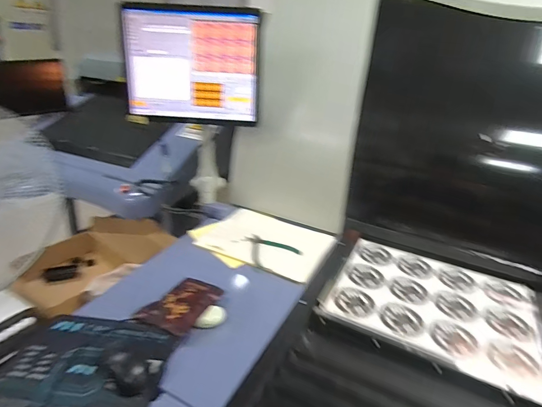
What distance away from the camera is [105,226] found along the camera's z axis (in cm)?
146.8

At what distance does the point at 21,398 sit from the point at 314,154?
79.8 cm

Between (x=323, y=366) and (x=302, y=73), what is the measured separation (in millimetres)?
704

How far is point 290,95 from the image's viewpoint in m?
0.97

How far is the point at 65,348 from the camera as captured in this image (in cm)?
65.1

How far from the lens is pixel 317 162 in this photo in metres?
1.02

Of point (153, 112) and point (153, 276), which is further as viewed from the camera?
point (153, 112)

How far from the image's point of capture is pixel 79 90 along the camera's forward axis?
7.213ft

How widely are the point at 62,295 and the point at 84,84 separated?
5.034 ft

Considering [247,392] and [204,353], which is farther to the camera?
[204,353]

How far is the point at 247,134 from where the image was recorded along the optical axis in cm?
102.3

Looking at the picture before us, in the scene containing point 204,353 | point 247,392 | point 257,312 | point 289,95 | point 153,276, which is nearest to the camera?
point 247,392

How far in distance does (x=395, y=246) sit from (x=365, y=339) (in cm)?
38.7

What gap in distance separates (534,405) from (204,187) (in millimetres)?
897

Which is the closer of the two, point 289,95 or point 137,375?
point 137,375

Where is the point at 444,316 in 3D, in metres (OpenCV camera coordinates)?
(0.364, 0.232, 0.767)

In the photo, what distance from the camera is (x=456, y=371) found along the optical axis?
2.147ft

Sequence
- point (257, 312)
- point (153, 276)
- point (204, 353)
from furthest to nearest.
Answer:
point (153, 276), point (257, 312), point (204, 353)

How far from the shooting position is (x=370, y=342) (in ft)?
2.32

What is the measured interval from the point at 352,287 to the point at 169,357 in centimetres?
41.6

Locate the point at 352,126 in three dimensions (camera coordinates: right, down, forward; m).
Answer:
(0.233, -0.220, 0.988)

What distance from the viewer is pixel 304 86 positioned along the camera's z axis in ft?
3.16

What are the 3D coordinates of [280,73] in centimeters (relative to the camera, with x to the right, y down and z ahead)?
(2.5, -35.5, 93.8)
